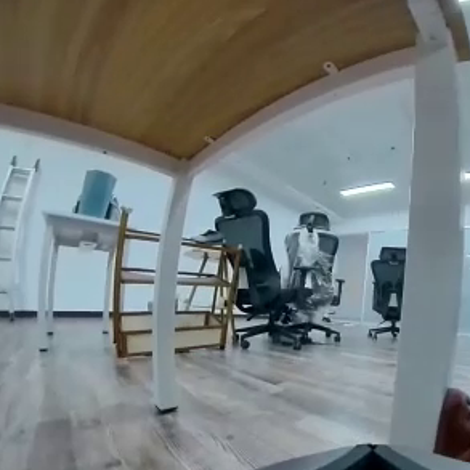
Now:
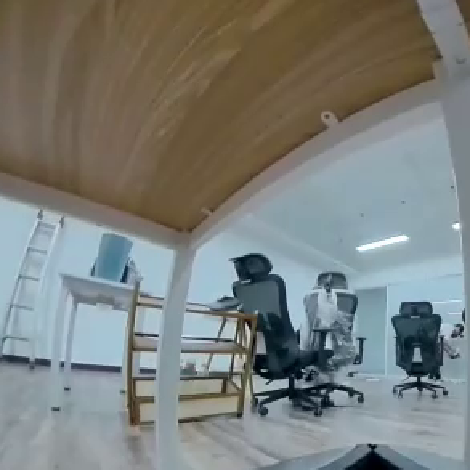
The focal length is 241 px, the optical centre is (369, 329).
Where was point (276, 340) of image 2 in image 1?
[258, 276]
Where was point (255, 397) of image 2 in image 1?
[237, 332]
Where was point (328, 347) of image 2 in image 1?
[307, 285]
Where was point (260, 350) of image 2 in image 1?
[243, 285]
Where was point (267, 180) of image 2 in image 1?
[271, 114]
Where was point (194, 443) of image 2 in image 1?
[181, 369]
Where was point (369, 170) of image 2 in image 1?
[360, 113]
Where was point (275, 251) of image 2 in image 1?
[259, 188]
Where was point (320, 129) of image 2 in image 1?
[321, 75]
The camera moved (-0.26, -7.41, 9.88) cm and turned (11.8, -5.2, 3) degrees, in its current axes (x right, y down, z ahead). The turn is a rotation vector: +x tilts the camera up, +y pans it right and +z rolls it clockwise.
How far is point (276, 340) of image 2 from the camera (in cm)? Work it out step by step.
In image 1: (258, 276)
Lens distortion: too large to triangulate
Depth by eye ≈ 153.5 cm
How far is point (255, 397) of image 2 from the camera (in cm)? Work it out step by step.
In image 1: (237, 332)
Lens distortion: too large to triangulate
Depth by eye ≈ 180.6 cm
